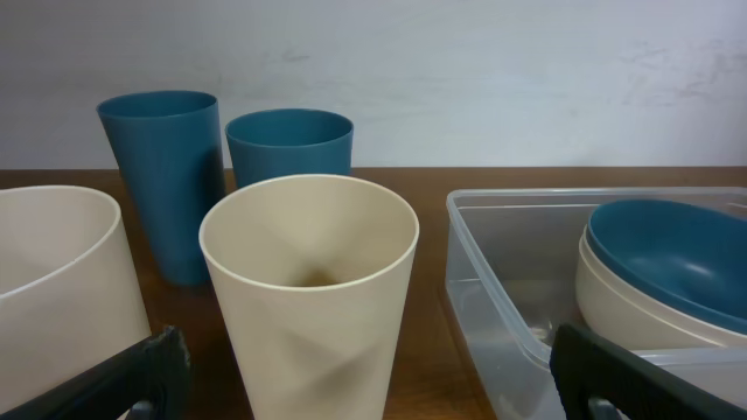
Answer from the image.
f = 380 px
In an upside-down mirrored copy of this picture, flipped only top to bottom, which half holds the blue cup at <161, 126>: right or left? left
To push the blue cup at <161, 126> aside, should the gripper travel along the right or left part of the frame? left
